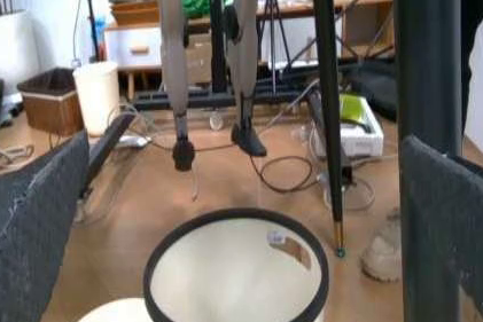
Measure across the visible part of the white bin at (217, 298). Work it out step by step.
Physical size ≈ 20.7 cm
Opposite edges: (145, 298), (326, 298)
Size in pixels = 326 − 145 = 181 px
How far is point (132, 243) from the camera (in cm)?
133.3
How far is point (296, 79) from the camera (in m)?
2.250
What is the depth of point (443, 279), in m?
0.328
